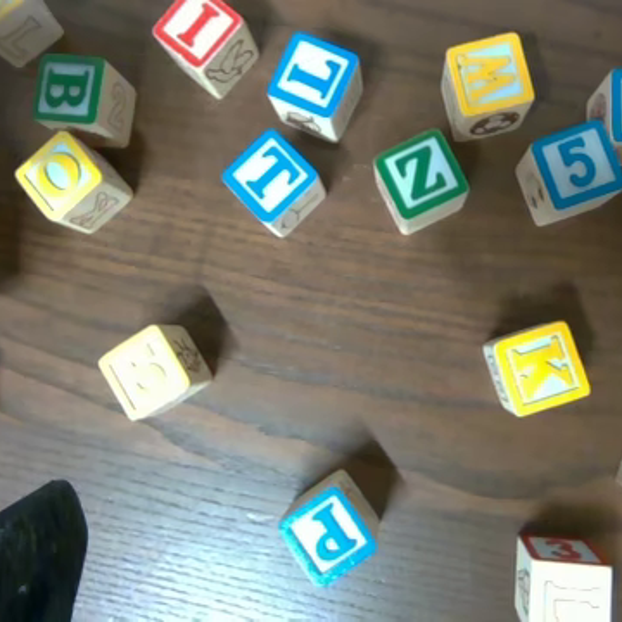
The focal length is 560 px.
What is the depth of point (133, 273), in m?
0.263
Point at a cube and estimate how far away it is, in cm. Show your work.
Pixel: (571, 175)
Edge pixels: (521, 190), (616, 156)
Apparent span = sqrt((616 - 521)**2 + (190 - 156)**2) = 101 px
Actual span ~ 3.9 cm
Depth = focal length * actual span / apparent span = 560 * 3.9 / 101 = 21.6 cm
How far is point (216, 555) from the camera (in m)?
0.251
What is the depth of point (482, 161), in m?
0.254
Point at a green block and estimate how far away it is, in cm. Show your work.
Pixel: (71, 75)
Edge pixels: (66, 122), (73, 55)
Apparent span = sqrt((73 - 66)**2 + (122 - 55)**2) = 67 px
Actual span ~ 3.0 cm
Depth = focal length * actual span / apparent span = 560 * 3.0 / 67 = 25.1 cm
